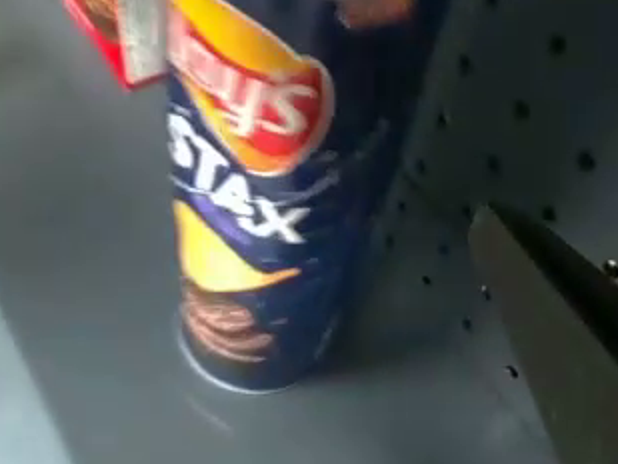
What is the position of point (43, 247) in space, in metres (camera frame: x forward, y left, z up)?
(0.309, 0.132, -0.008)

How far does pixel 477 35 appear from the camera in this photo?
0.219 metres

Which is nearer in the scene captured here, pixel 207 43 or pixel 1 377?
pixel 207 43

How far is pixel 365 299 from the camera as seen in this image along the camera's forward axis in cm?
31.5

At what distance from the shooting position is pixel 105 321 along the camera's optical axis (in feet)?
0.957

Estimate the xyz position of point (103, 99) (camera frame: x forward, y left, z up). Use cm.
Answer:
(36.9, 12.0, 7.8)

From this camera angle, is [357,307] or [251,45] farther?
[357,307]

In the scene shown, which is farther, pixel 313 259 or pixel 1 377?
pixel 1 377

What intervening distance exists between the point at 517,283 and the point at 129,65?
0.302 m

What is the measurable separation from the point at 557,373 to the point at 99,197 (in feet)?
0.890

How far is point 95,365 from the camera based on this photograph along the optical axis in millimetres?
279

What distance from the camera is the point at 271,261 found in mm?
198

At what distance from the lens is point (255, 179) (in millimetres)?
172

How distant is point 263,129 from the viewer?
0.158m

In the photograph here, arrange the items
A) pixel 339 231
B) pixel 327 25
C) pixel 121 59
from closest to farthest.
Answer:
pixel 327 25 → pixel 339 231 → pixel 121 59

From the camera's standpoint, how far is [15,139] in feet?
1.126

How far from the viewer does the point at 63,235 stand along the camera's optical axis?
314 millimetres

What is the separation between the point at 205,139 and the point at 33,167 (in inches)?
8.12

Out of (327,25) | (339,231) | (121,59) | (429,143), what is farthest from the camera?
(121,59)

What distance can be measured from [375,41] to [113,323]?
0.656 ft

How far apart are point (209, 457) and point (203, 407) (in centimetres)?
2.1

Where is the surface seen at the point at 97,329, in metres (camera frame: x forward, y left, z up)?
(0.289, 0.097, -0.045)

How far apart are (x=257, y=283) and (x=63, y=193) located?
167 mm
